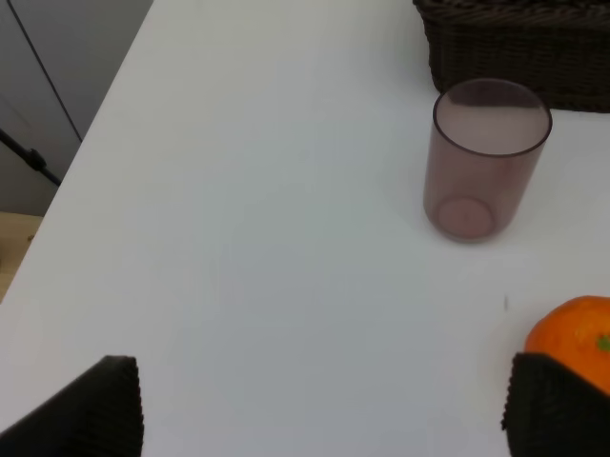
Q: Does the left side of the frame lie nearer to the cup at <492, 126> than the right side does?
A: no
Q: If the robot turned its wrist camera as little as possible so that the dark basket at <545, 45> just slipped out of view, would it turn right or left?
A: left
